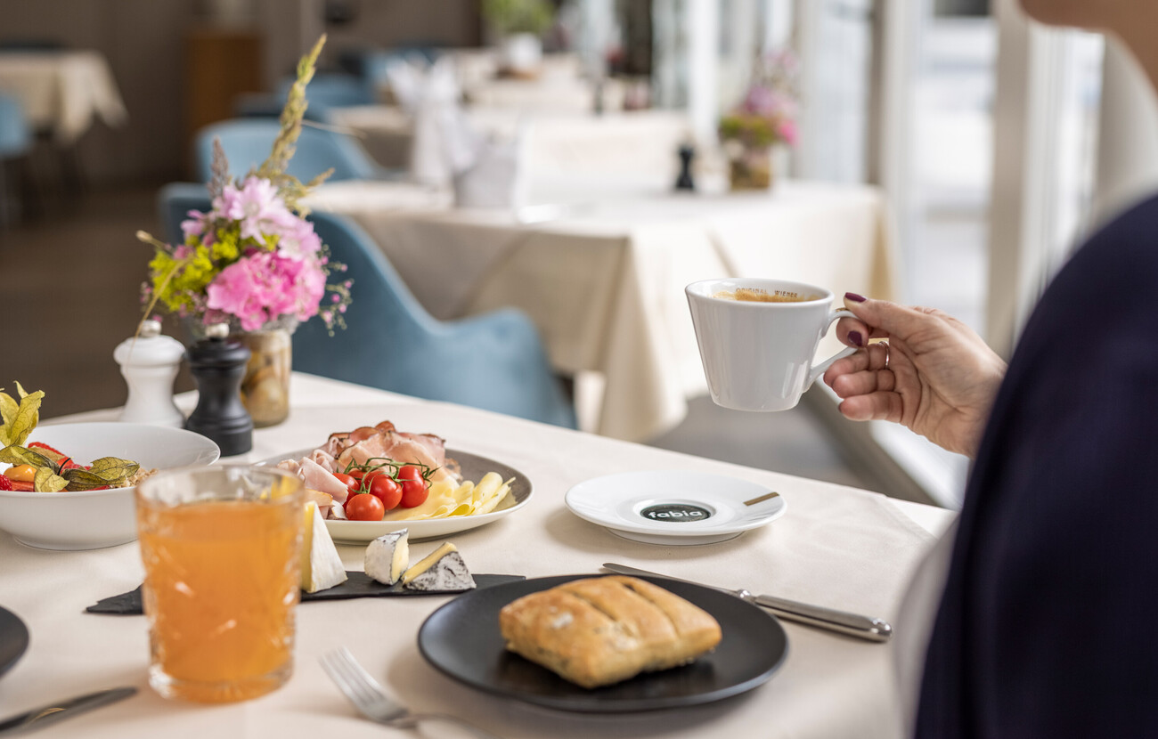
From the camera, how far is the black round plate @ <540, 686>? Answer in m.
0.911

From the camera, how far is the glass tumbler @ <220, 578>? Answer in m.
0.912

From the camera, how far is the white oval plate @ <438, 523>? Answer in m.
1.132

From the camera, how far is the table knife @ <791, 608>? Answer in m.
1.027

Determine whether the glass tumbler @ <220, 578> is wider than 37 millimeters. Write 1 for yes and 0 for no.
1

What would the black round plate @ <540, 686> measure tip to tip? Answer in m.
0.195

